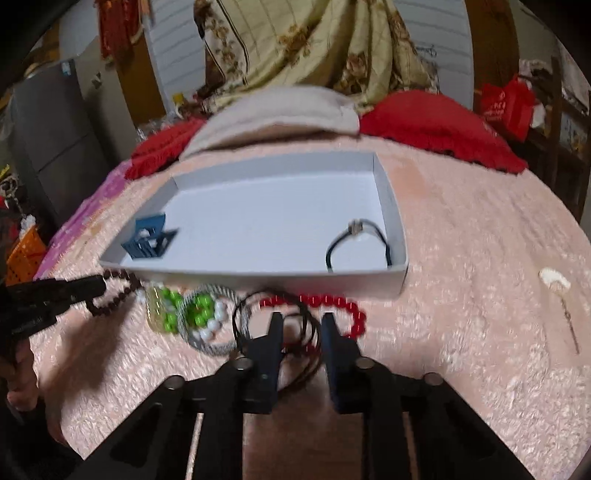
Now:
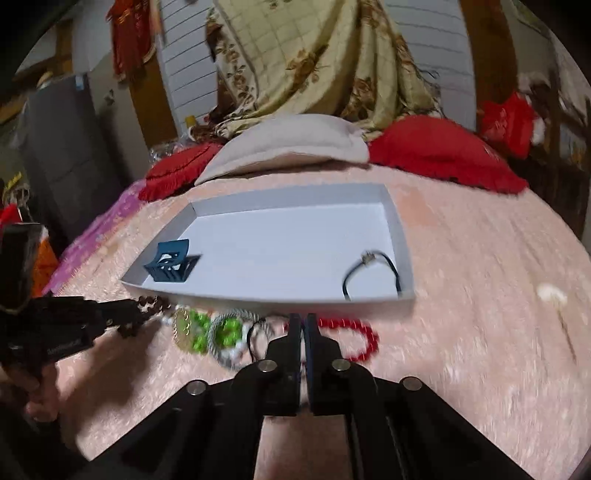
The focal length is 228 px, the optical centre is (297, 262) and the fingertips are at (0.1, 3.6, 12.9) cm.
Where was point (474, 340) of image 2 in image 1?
[473, 322]
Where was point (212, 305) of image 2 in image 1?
[186, 281]
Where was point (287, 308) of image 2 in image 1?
[264, 282]
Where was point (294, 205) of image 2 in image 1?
[279, 175]
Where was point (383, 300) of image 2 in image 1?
[370, 272]
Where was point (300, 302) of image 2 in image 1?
[279, 276]
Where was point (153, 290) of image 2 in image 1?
[128, 268]
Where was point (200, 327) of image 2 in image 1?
[172, 306]
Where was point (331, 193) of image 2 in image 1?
[318, 162]
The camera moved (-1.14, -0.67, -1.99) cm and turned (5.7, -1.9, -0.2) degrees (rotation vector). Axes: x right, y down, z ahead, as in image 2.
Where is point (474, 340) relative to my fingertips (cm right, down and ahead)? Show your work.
Match in image 1: (473, 322)
Lens distortion: too large to triangulate
Depth: about 13.5 cm
Right of the camera: about 14.3 cm
Down from the camera: about 6.3 cm
Offset = (right, down, depth) - fingertips = (14.3, 6.3, 13.5) - (0.1, 3.6, 12.9) = (14.2, 2.7, 0.6) cm
Between the fingers? no
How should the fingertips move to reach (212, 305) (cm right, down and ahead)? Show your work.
Match in image 1: (186, 281)
Lens distortion: too large to triangulate
Depth: about 20.1 cm
Right of the camera: about -8.0 cm
Down from the camera: about 4.0 cm
Offset = (right, down, depth) - fingertips = (-8.0, 4.0, 20.1) - (0.1, 3.6, 12.9) = (-8.1, 0.4, 7.2) cm
Between the fingers? no
